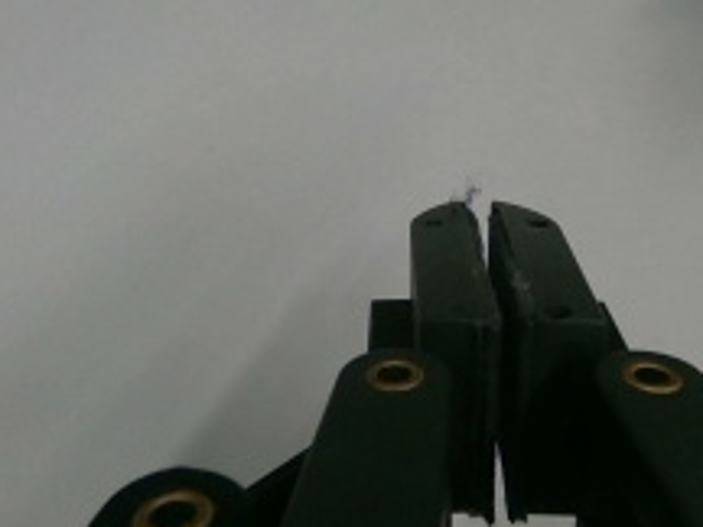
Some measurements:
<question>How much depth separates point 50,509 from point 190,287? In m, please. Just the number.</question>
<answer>0.026</answer>
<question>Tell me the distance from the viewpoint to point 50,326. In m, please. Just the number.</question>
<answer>0.165</answer>
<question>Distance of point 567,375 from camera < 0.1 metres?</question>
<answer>Yes.</answer>
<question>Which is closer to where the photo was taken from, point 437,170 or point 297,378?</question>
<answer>point 297,378</answer>
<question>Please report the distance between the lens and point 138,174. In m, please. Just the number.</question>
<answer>0.189</answer>
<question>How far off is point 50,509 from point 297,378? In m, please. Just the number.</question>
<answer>0.054</answer>
